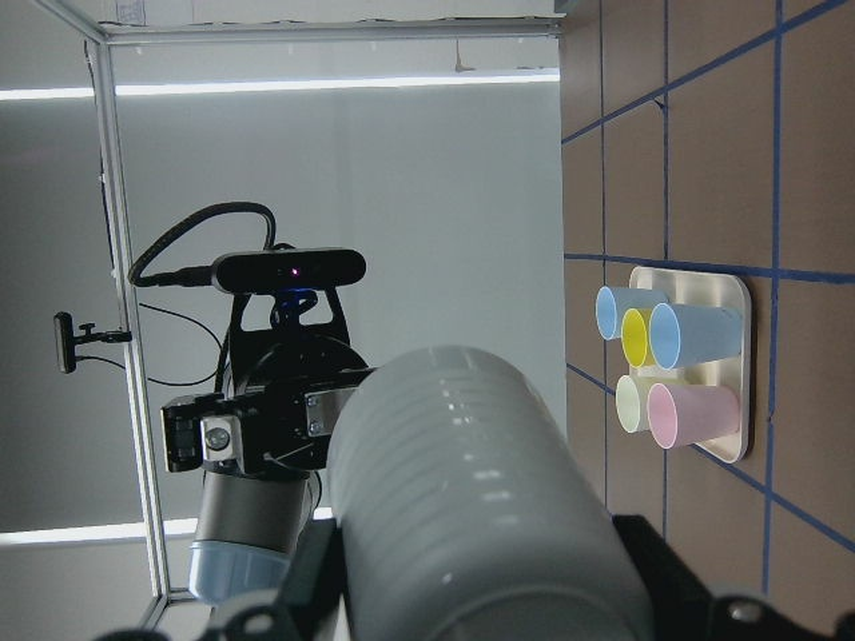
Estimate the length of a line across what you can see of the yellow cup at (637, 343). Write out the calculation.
Physical span ≈ 7.3 cm
Opposite edges: (635, 308), (639, 365)
Apparent span = √((639 − 635)² + (365 − 308)²) = 57 px
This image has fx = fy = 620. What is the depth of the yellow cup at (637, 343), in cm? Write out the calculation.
Depth = focal length × physical span ÷ apparent span = 620 × 7.3 ÷ 57 = 79.4 cm
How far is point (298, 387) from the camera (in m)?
0.286
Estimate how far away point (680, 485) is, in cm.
87.3
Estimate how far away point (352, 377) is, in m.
0.311
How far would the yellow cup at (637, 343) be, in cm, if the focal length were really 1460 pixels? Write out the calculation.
Depth = focal length × physical span ÷ apparent span = 1460 × 7.3 ÷ 57 = 187.0 cm
